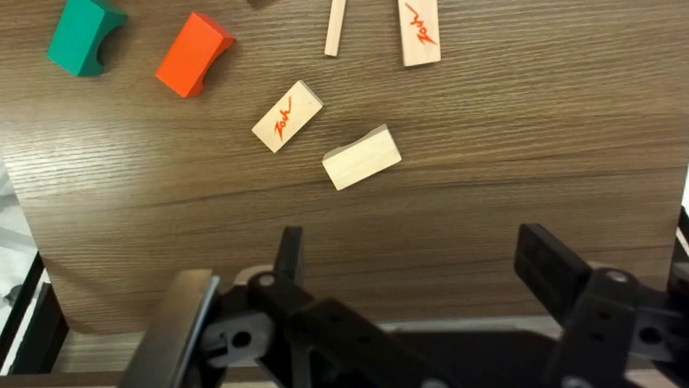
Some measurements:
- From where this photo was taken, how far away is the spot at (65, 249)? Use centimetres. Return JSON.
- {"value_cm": 42.7}
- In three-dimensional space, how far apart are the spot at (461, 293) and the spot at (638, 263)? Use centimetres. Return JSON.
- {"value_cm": 16.8}
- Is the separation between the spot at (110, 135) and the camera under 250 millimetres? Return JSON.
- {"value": false}
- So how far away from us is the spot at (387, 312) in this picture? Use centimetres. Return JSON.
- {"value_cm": 42.1}
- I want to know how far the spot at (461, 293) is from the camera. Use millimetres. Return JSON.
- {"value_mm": 406}
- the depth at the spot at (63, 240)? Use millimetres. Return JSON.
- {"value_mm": 423}
